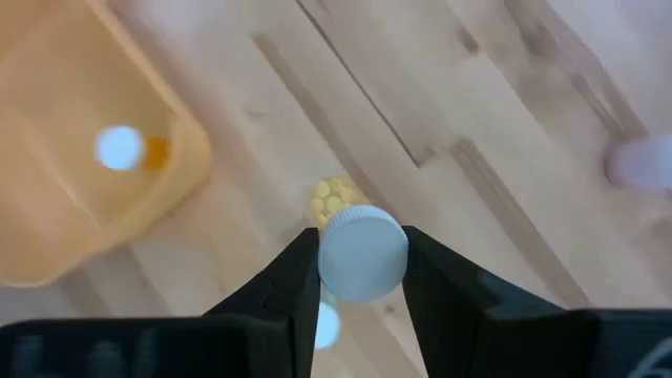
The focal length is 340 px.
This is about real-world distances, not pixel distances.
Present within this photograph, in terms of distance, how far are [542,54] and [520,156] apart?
0.075 meters

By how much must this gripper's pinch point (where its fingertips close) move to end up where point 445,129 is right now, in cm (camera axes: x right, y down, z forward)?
(7.0, -6.0, 14.1)

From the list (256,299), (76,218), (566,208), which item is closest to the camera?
(256,299)

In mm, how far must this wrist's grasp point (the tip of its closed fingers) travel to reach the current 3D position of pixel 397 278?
15

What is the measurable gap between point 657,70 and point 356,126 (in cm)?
21.1

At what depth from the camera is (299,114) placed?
0.855 feet

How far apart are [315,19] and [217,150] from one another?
125mm

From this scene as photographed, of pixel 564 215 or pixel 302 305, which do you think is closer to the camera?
pixel 302 305

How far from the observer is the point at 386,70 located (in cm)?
25.3

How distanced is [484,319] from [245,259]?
0.753 ft

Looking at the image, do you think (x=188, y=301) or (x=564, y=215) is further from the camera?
(x=188, y=301)

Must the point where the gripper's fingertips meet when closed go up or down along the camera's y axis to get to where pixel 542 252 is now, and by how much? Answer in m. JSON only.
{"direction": "down", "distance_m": 0.029}

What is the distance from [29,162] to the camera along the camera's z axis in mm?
262

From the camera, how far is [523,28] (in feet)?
0.798

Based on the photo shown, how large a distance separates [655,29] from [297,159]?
0.265m

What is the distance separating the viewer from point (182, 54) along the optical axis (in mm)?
269

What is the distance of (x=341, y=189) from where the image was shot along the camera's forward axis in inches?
5.86

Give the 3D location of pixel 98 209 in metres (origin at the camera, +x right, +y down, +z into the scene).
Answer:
(-0.192, 0.019, 0.276)

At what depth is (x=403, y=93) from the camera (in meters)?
0.253

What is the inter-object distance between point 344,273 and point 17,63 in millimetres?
338

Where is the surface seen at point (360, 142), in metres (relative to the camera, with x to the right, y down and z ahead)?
(0.019, -0.033, 0.256)

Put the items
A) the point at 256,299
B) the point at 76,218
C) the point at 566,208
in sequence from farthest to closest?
the point at 76,218
the point at 566,208
the point at 256,299

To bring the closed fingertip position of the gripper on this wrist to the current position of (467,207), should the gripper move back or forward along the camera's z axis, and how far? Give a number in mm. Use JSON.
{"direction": "forward", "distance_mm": 140}

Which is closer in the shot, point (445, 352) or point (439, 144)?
point (445, 352)

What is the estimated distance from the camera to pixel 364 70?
25.5 cm

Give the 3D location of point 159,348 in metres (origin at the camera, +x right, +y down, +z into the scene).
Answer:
(-0.019, 0.017, 0.036)

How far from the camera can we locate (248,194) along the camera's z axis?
10.46 inches
